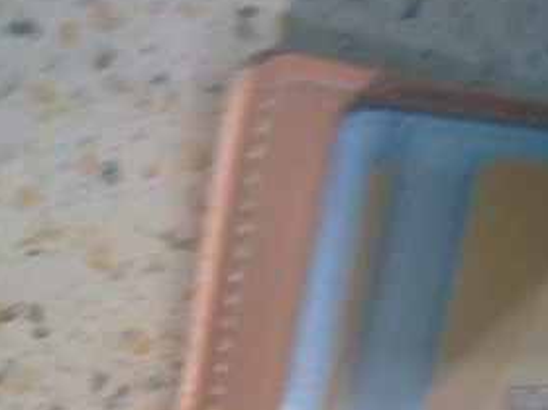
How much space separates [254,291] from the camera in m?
0.092

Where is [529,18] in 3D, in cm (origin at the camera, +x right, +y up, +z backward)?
(3.7, 2.7, -11.1)

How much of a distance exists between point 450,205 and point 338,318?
2.0cm

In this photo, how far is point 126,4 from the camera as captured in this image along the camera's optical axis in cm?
8.2

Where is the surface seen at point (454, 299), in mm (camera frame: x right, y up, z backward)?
(24, -13, -100)

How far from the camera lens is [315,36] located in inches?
3.71

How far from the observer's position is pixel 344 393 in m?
0.097

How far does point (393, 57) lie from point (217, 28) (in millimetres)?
26

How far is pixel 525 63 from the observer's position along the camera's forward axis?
11.3 centimetres

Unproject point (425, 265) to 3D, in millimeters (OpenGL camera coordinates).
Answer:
(19, -8, -96)

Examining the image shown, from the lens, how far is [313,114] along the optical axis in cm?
8.9

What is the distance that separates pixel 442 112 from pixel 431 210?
1.3 centimetres

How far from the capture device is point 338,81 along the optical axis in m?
0.089

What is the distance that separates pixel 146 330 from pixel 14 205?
2.2 centimetres

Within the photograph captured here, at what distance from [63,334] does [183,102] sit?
0.029m

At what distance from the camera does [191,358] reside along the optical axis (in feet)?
0.314

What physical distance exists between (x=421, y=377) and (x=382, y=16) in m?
0.047

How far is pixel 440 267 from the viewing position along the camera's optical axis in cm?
9.7
